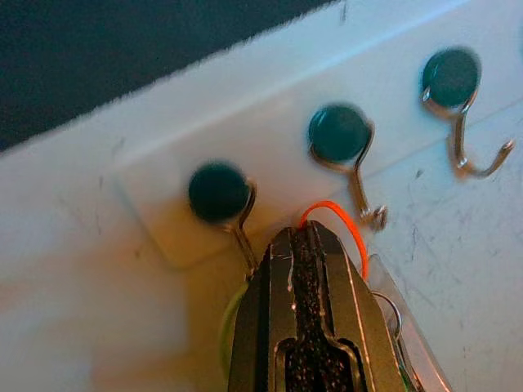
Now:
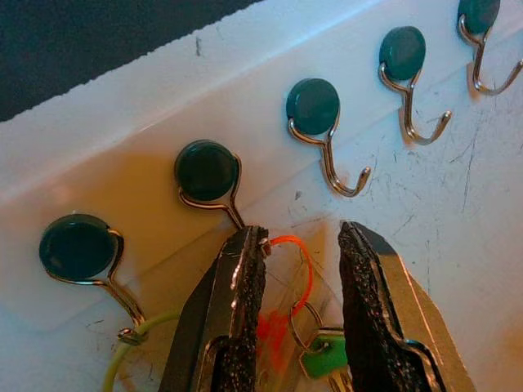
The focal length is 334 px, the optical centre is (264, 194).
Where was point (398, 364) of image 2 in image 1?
on the gripper
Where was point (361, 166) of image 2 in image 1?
[503, 140]
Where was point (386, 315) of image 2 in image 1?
on the gripper
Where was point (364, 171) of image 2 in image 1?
[505, 145]
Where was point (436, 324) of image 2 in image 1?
on the gripper
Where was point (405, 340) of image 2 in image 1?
on the gripper
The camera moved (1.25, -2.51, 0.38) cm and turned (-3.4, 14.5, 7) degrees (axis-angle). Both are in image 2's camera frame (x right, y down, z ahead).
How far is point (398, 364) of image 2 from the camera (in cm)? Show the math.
Match in image 1: it moves with the camera, so can't triangulate
Depth by eye ≈ 6.4 cm
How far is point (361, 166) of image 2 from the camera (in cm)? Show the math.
Match in image 1: (503, 140)
Lens distortion: small
With the camera's turn undone = (503, 140) rotated by (3.4, -14.5, -7) degrees = (387, 107)
Disparity in y = 107 - 166 = -59 px
Pixels from centre = 107 - 194 = -87 px
Depth = (focal length * move down - pixels from centre * move ahead) / disparity = (334 * (-2.51) - (-87) * 0.38) / (-59) = (-838.34 - (-33.06)) / (-59) = -805.28 / (-59) = 13.6 cm
